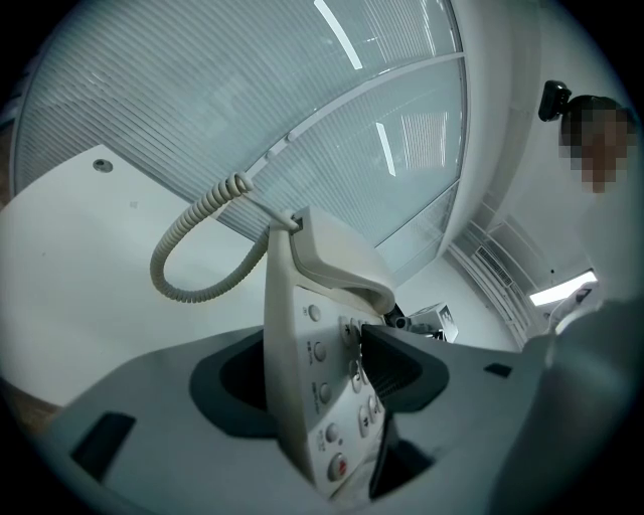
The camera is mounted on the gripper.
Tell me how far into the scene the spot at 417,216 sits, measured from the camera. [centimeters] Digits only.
119.0
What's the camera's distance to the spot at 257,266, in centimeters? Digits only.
57.2
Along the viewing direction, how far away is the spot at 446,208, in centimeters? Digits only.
138.8
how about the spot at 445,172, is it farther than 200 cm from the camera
no
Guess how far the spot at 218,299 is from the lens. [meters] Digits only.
0.340
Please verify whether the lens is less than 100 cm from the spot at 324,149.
yes
